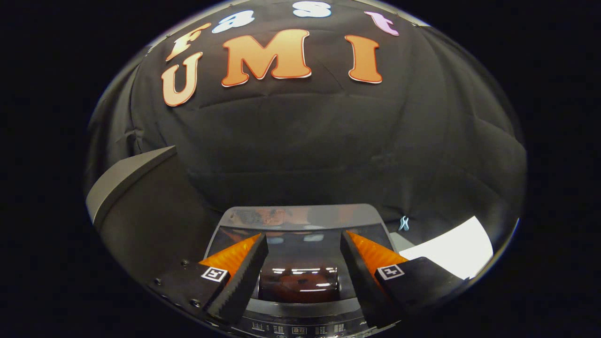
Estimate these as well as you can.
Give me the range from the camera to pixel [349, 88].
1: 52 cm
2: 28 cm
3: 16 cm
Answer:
1
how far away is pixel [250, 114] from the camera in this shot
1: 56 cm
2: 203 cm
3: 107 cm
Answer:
1
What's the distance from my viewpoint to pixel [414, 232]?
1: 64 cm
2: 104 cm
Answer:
2
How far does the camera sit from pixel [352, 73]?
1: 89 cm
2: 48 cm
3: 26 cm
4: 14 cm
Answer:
2
